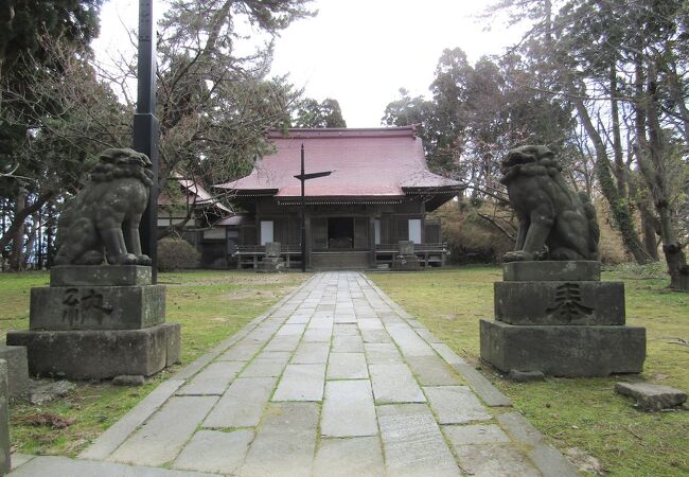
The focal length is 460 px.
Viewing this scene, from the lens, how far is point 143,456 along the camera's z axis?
86.2 inches

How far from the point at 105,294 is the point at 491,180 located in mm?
13941

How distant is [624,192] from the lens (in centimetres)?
1617

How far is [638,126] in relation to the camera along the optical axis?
9.05m

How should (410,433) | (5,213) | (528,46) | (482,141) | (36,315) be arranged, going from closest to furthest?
(410,433)
(36,315)
(528,46)
(482,141)
(5,213)

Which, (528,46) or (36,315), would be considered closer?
(36,315)

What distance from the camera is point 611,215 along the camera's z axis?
17.6 metres

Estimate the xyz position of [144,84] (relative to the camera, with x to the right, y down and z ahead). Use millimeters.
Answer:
(-1855, -1432, 4285)

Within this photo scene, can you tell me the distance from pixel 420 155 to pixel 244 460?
81.6 ft

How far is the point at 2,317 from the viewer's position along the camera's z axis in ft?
22.0

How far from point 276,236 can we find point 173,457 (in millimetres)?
20672

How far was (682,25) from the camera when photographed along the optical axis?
5.62 m

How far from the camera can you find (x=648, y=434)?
235 cm

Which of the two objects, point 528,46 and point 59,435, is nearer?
point 59,435

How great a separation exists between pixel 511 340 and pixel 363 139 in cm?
2439

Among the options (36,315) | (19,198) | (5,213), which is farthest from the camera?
(5,213)

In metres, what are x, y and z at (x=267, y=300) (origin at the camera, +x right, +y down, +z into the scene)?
(-1.50, 1.21, 9.02)

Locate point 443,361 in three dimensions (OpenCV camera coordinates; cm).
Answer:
(83, 103, 385)

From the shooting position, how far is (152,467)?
207 centimetres

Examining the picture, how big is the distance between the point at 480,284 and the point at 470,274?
5.53 metres

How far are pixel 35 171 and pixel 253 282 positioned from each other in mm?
8472

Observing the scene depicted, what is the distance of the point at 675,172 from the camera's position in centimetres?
959

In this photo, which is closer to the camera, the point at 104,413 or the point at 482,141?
the point at 104,413
